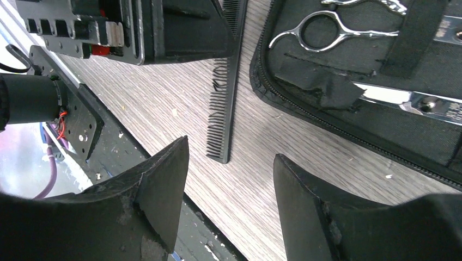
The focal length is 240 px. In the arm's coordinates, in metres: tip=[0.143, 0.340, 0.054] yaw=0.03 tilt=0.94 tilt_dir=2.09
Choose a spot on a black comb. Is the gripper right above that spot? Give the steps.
Black comb: pixel (220, 118)
Spot straight below the gripper: (257, 149)
Error right in the image ≈ -0.034 m
Error up in the image ≈ 0.023 m
Image right, in the arm's axes = (cos(yaw), sin(yaw)) = (cos(0.03), sin(0.03)) = (1.000, 0.030)
Image up, in the arm's axes = (-sin(yaw), cos(yaw)) = (-0.030, 1.000)
Move = error right × image right + error up × image up = -0.034 × (1.000, 0.030) + 0.023 × (-0.030, 1.000) = (-0.035, 0.022) m
New position = tip + move = (0.143, 0.340) + (-0.035, 0.022) = (0.108, 0.362) m
Distance to move = √((-0.035)² + 0.022²) = 0.041 m
Lined up (within 0.02 m)? 0.041 ≥ 0.02, so no
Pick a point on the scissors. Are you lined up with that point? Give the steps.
Scissors: pixel (448, 35)
Spot straight below the gripper: (257, 149)
Error right in the image ≈ 0.106 m
Error up in the image ≈ 0.066 m
Image right, in the arm's axes = (cos(yaw), sin(yaw)) = (cos(0.03), sin(0.03)) = (1.000, 0.030)
Image up, in the arm's axes = (-sin(yaw), cos(yaw)) = (-0.030, 1.000)
Move = error right × image right + error up × image up = 0.106 × (1.000, 0.030) + 0.066 × (-0.030, 1.000) = (0.104, 0.069) m
New position = tip + move = (0.143, 0.340) + (0.104, 0.069) = (0.247, 0.409) m
Distance to move = √(0.104² + 0.069²) = 0.125 m
Lined up (within 0.02 m)? 0.125 ≥ 0.02, so no
